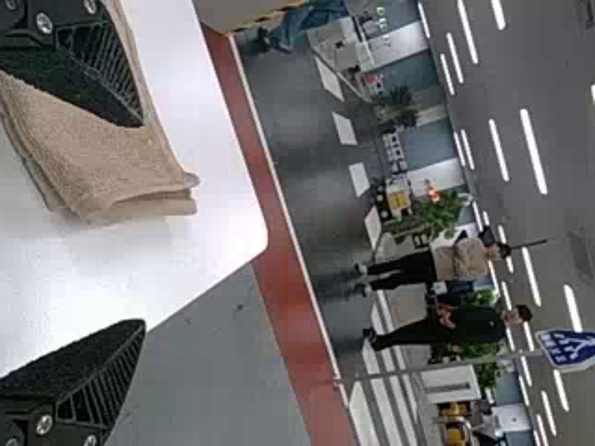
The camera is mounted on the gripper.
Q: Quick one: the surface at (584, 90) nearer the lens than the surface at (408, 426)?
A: Yes.
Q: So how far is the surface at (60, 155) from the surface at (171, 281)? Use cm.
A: About 16.7cm.
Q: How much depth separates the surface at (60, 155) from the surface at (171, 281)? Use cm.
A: About 11.7cm.
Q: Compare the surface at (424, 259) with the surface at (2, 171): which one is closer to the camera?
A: The surface at (2, 171).
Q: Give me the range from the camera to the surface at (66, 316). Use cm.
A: About 29.9cm.
